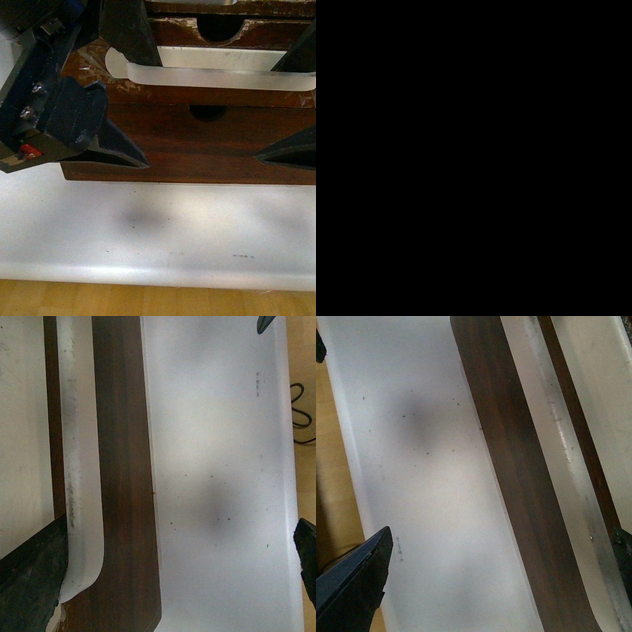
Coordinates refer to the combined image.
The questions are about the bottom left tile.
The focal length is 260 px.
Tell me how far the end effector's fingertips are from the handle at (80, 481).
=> approx 4.2 centimeters
